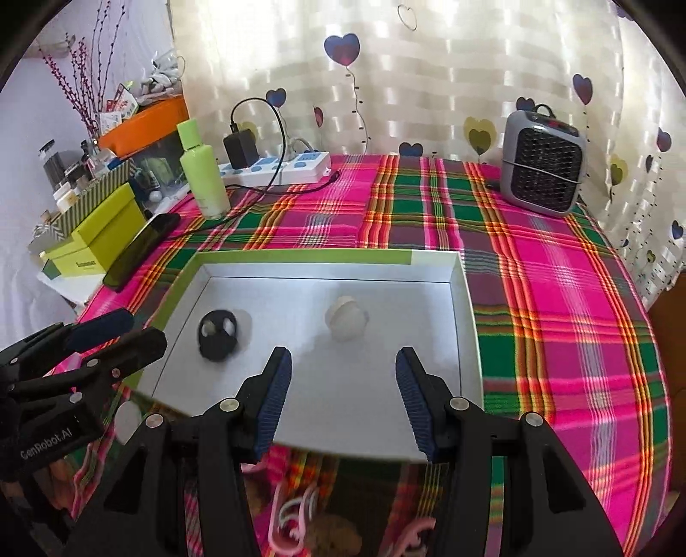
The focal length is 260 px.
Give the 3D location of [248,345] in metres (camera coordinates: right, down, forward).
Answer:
(-0.074, 0.046, 0.196)

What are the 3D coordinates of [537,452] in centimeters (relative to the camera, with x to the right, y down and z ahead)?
(5.4, 4.6, 4.7)

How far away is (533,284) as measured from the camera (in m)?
0.199

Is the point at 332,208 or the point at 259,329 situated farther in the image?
the point at 332,208

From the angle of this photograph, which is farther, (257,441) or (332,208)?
(332,208)

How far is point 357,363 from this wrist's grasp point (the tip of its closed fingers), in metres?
0.051

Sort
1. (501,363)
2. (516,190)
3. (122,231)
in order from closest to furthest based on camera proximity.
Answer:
(501,363), (516,190), (122,231)

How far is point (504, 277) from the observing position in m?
0.210

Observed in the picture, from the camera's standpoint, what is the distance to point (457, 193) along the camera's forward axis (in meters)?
0.318

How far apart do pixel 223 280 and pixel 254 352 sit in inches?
3.83

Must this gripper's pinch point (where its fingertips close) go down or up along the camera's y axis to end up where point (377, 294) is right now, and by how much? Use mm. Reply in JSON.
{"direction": "up", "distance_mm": 31}

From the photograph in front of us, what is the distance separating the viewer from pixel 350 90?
0.373m

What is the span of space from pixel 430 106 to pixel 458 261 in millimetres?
358

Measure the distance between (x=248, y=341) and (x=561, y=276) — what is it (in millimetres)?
303

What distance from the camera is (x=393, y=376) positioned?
16.7 centimetres

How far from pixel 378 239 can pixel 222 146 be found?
491 millimetres

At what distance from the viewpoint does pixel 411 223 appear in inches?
10.89

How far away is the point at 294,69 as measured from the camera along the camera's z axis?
37.0 centimetres

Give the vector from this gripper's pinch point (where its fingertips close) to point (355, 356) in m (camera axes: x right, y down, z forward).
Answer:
(0.009, 0.012, 0.052)

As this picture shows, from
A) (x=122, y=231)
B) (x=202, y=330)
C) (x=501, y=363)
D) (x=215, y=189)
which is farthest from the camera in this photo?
(x=122, y=231)

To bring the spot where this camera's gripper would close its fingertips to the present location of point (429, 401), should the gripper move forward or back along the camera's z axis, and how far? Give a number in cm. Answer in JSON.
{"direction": "back", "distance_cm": 5.3}

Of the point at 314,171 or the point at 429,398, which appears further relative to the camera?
the point at 314,171

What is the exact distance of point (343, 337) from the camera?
0.186 m

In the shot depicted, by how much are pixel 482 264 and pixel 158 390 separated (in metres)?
0.313

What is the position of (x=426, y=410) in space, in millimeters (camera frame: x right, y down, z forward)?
(27, 38, 73)

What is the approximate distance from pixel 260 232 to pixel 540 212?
14.36 inches

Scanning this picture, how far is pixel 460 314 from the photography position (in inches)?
6.91
